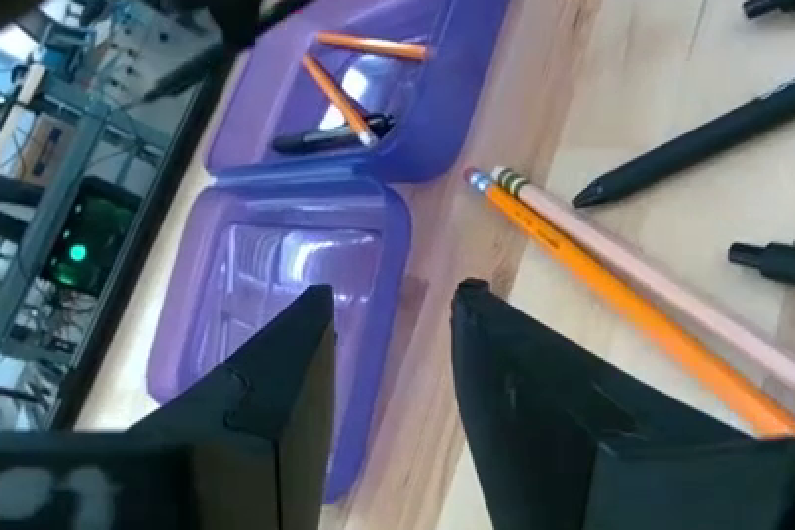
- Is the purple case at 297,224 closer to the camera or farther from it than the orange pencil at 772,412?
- farther
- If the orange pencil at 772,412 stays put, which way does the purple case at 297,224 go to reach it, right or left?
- right
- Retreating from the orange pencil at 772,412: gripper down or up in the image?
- up
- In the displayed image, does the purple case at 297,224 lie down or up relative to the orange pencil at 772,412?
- up
